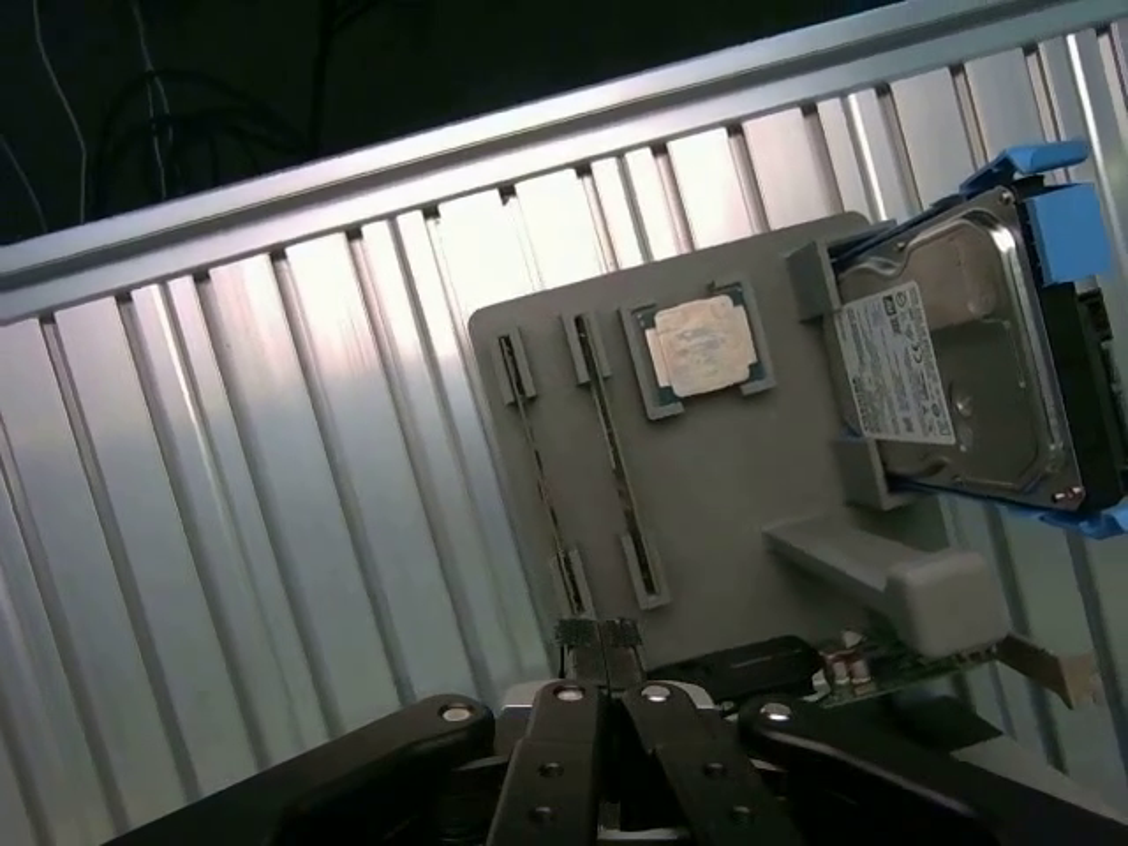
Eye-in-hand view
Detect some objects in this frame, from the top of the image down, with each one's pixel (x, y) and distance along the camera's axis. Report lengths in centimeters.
1. computer processor chip: [702, 346], 33.0 cm
2. silver hard drive: [945, 360], 24.3 cm
3. gray plastic tray: [709, 476], 34.4 cm
4. green circuit board: [894, 667], 28.5 cm

